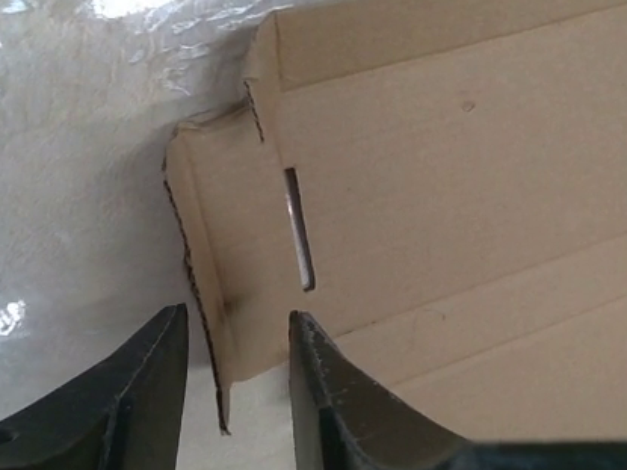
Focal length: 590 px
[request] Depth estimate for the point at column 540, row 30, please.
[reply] That's 184 millimetres.
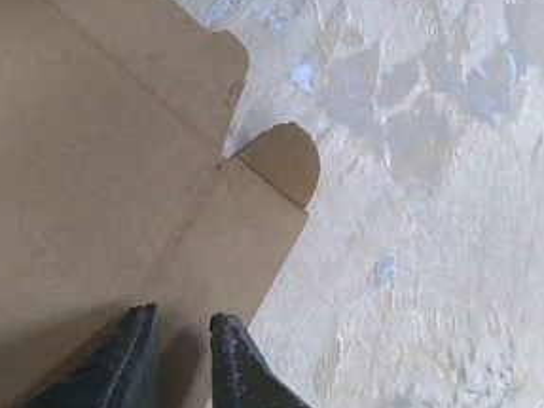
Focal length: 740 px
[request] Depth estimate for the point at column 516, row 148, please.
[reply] That's 231 millimetres.
